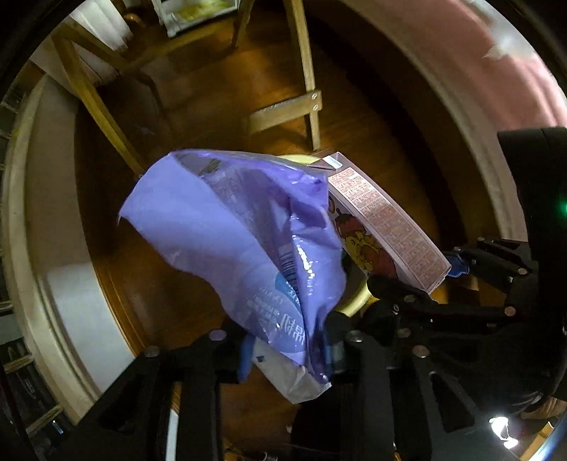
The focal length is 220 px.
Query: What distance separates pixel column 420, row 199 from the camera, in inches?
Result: 21.5 inches.
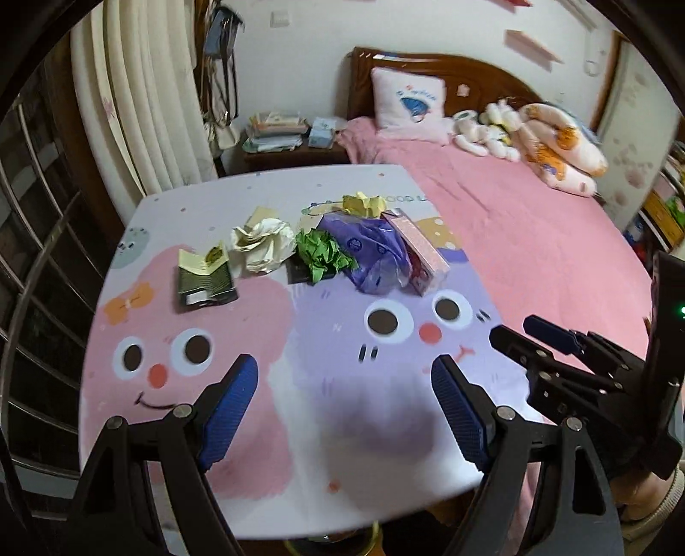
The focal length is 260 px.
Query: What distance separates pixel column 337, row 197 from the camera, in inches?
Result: 19.5 inches.
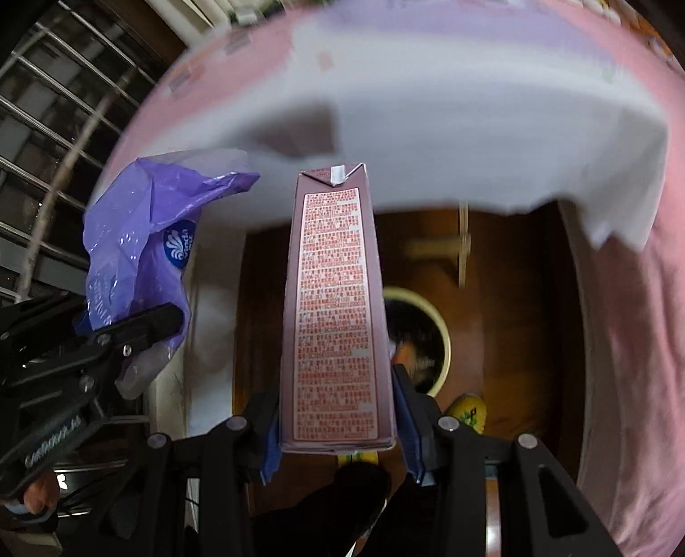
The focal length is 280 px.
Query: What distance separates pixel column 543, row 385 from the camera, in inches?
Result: 21.8 inches.
